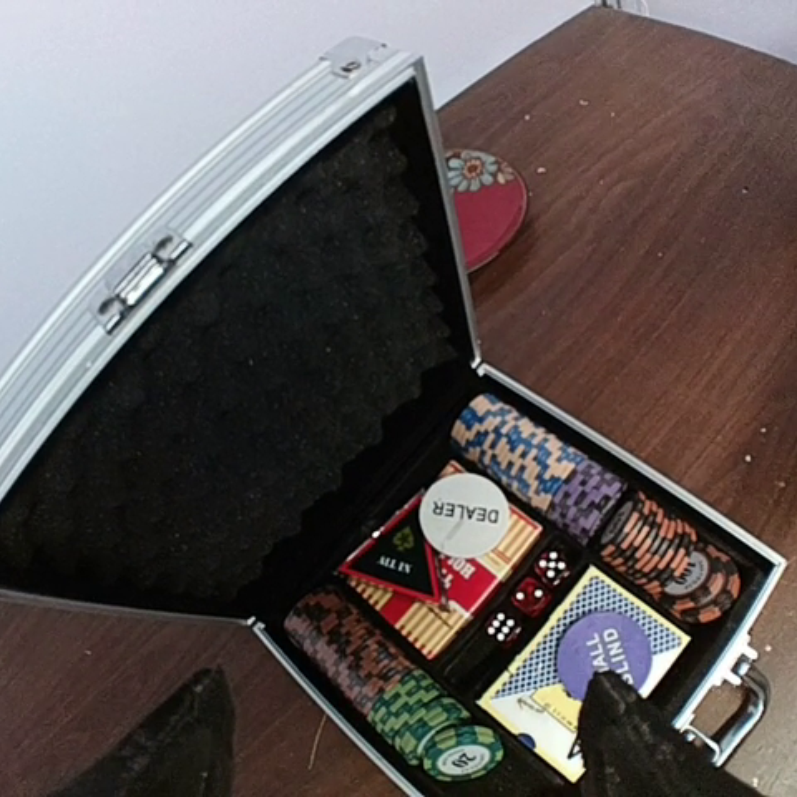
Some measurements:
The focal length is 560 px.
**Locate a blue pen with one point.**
This photo doesn't show any blue pen.

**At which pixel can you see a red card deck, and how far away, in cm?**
(419, 606), 28 cm

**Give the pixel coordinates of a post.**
The camera can't see the post from here.

